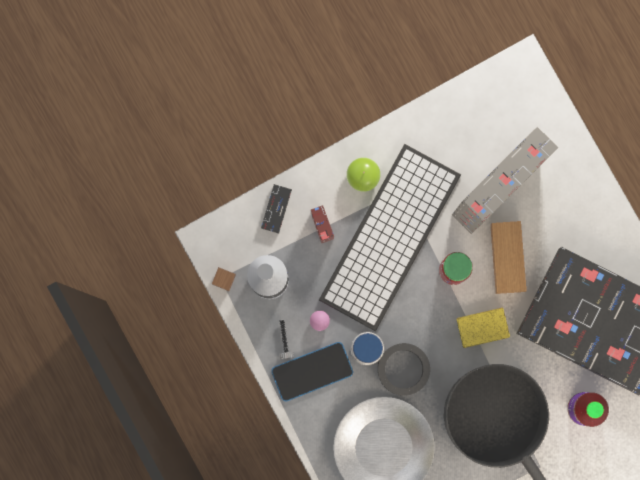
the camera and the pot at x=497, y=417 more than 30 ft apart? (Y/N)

N

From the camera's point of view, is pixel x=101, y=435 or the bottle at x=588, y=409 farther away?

pixel x=101, y=435

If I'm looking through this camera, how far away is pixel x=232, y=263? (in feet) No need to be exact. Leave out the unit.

13

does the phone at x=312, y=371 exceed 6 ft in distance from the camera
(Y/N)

Y

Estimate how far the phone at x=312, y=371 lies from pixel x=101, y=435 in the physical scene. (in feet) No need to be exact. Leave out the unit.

3

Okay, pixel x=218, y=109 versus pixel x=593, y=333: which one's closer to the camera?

pixel x=593, y=333

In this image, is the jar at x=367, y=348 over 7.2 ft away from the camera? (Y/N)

Y

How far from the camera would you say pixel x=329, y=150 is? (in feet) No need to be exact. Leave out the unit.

13

